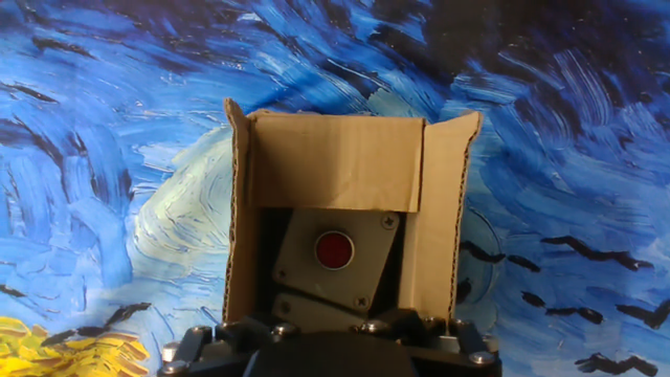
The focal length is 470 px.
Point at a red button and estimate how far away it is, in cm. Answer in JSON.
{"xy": [333, 242], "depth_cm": 32.6}
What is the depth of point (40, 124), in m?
0.423
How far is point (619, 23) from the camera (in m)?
0.410
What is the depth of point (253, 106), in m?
0.417
